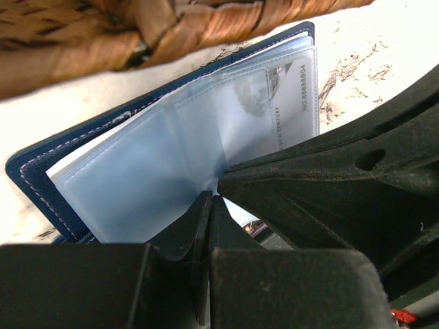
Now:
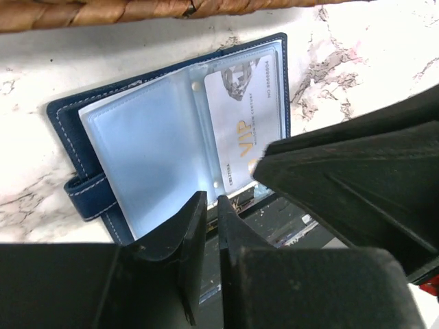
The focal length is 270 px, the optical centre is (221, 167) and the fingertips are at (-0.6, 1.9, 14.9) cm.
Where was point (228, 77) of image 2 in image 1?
[244, 90]
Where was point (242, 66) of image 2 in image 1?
[265, 74]
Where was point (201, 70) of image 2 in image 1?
[207, 85]
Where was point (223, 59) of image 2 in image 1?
[236, 68]
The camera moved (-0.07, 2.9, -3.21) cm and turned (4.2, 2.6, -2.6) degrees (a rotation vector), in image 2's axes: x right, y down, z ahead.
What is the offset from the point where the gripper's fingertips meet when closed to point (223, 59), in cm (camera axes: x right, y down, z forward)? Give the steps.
In image 1: (236, 68)
Lens distortion: small
Corrected for the turn = (236, 68) rotated by (-4.2, -2.6, 2.6) degrees = (227, 91)
Parallax in y = 91 - 59 = 32 px
Pixels from centre = 91 - 167 = -76 px
Depth = (focal length · move down - pixels from centre · move ahead) / parallax = (270 · 2.9 - (-76) · (-3.21)) / 32 = (783 - 243.96) / 32 = 539.04 / 32 = 16.8 cm
Right of the camera = (x - centre x) · depth / focal length = (223 - 221) · 16.8 / 270 = 0.1 cm
Down from the camera = (y - centre y) · depth / focal length = (59 - 167) · 16.8 / 270 = -6.7 cm
From the fingertips = (right, down, depth) - fingertips = (0.1, -6.7, 16.8) - (-0.6, 1.9, 14.9) = (0.7, -8.6, 1.9) cm
Between the fingers? no
